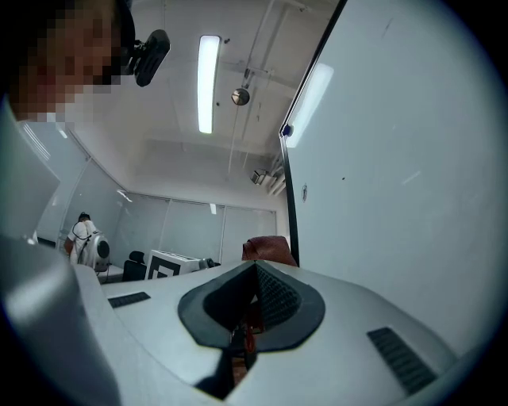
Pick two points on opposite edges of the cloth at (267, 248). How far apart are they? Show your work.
True span ≈ 7.5 cm
Edges: (243, 245), (290, 251)
Span in pixels = √((290 - 243)² + (251 - 245)²) = 47 px
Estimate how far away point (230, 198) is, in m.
2.682
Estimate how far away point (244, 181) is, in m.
2.945
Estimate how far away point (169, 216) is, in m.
2.181
